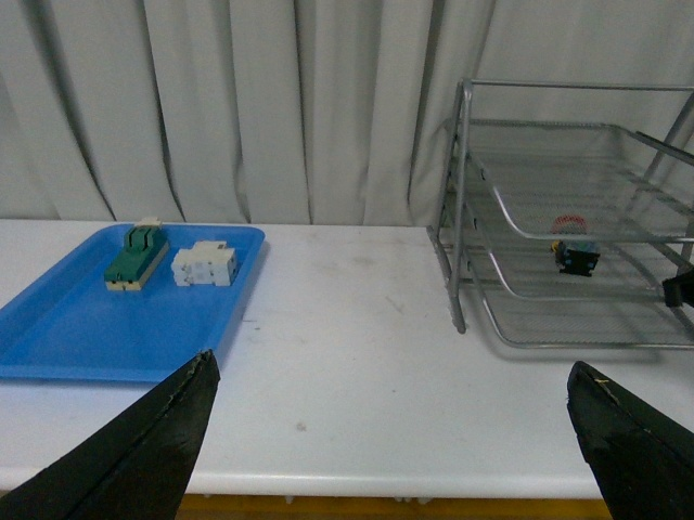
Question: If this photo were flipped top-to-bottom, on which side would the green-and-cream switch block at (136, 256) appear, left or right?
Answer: left

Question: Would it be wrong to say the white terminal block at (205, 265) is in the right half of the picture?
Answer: yes

